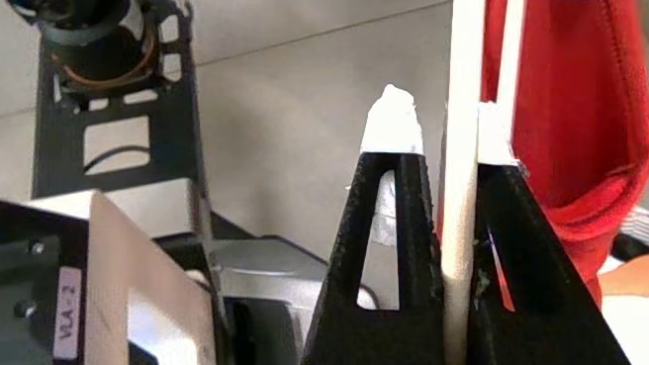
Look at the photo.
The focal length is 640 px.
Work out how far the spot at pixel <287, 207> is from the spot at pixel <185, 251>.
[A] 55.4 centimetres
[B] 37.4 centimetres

[A]

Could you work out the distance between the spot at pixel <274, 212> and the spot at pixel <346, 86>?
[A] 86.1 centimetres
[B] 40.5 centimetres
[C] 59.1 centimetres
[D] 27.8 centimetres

[D]

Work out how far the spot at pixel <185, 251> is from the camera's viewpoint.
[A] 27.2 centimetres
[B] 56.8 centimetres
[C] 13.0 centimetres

[B]

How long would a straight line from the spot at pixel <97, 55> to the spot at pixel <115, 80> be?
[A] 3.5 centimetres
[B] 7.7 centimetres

[A]

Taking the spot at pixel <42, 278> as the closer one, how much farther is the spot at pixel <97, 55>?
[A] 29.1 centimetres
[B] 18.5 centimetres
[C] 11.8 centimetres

[A]

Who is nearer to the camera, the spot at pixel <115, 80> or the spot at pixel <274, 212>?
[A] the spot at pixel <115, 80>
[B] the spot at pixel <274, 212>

[A]

